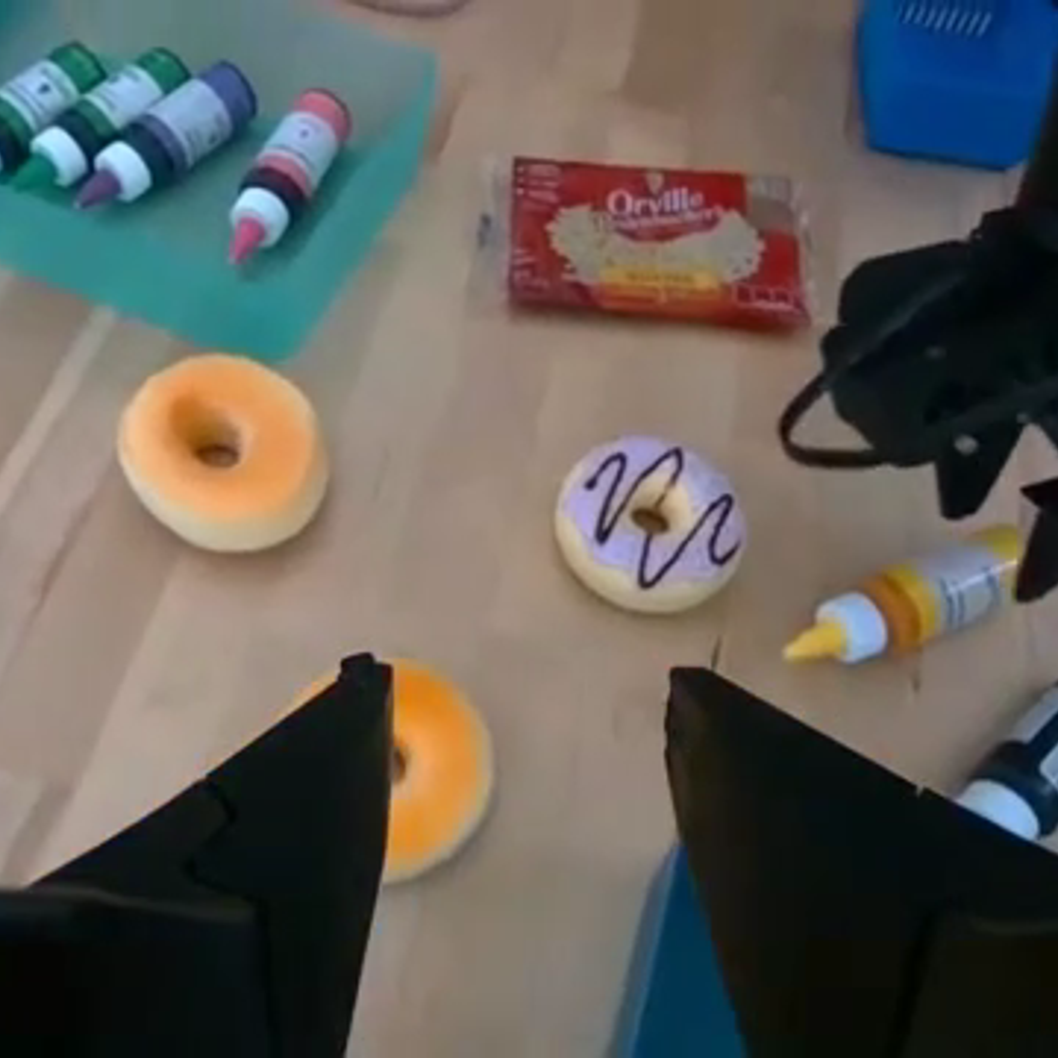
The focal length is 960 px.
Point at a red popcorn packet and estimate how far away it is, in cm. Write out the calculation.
Location: (656, 242)
Edge pixels: (500, 233), (805, 255)
Apparent span = sqrt((805 - 500)^2 + (255 - 233)^2) = 306 px
Physical span: about 16.6 cm
Distance from the camera = focal length * physical span / apparent span = 960 * 16.6 / 306 = 52.1 cm
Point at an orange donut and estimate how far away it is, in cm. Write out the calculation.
Location: (427, 771)
Edge pixels: (437, 864), (445, 676)
Apparent span = sqrt((445 - 437)^2 + (864 - 676)^2) = 188 px
Physical span: about 7.0 cm
Distance from the camera = focal length * physical span / apparent span = 960 * 7.0 / 188 = 35.7 cm
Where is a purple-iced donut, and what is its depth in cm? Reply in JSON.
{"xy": [653, 527], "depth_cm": 41.7}
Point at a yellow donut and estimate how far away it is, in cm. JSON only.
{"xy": [224, 451], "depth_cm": 43.9}
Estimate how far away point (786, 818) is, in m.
0.076
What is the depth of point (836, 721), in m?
0.404
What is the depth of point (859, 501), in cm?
45.8
